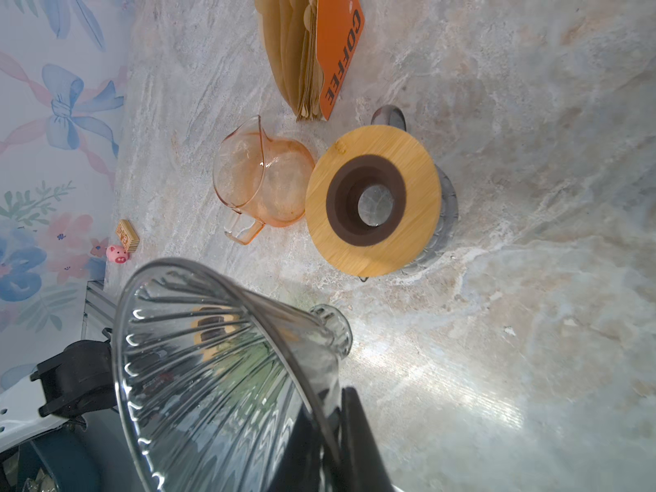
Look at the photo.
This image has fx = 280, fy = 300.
Input: dist the surface at <563, 175> to the surface at <641, 264>? Use a full sentence.
Output: The real-world distance between the surface at <563, 175> and the surface at <641, 264> is approximately 8.1 centimetres.
Input: The surface at <308, 137> or the surface at <531, 264>, which one's closer? Use a full sentence.
Output: Measured from the camera, the closer of the surface at <531, 264> and the surface at <308, 137> is the surface at <531, 264>.
Input: what depth is the surface at <539, 197> at
Use a full sentence.
Output: From the lens, the surface at <539, 197> is about 23.4 centimetres away.
Input: I'd like the distance from the camera to the surface at <203, 34>. Use a full sentence.
Output: Relative to the camera, the surface at <203, 34> sits at a depth of 45.2 centimetres.
Input: As seen in the photo, which lies farther from the camera: the surface at <641, 264> or the surface at <83, 402>? Use a full sentence.
Output: Between the surface at <641, 264> and the surface at <83, 402>, the greater distance from the camera belongs to the surface at <83, 402>.
Input: how far is it the surface at <531, 264> to the surface at <83, 402>
Use a full sentence.
Output: distance from the surface at <531, 264> to the surface at <83, 402> is roughly 54.5 centimetres
